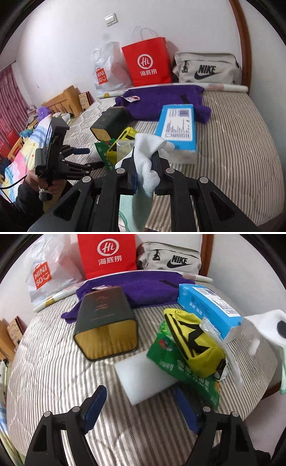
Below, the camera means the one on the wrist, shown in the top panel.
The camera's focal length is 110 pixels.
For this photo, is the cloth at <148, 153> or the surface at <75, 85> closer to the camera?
The cloth at <148, 153> sits closer.

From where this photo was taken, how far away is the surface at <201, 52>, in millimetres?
Estimated at 411 millimetres.

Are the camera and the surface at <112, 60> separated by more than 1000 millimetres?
No

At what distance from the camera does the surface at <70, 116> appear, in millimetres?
Maybe 1173 millimetres.

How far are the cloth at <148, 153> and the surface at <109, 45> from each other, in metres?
Somewhere around 0.666 metres.

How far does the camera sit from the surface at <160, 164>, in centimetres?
The camera is 8.5 centimetres from the surface at <160, 164>.

